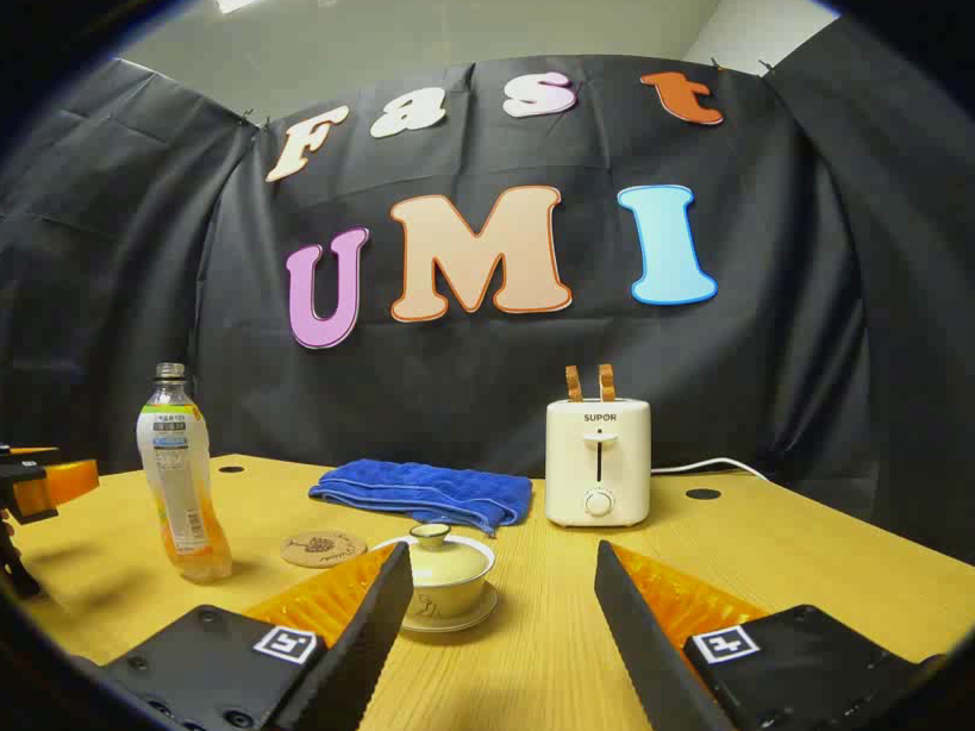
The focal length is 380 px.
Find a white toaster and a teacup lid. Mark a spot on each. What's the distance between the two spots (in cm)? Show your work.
White toaster: pixel (595, 430), depth ≈ 44.2 cm
Teacup lid: pixel (447, 561), depth ≈ 22.4 cm
Difference in the image plane ≈ 15.9 cm
Depth difference = 44.2 - 22.4 = 21.8 cm
Distance = √(difference in the image plane² + depth difference²) = √(15.9² + 21.8²) = 27.0 cm
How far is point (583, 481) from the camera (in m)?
0.44
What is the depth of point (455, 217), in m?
0.76
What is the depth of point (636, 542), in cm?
39.1
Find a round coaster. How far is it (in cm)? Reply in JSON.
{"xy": [320, 549], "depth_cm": 33.8}
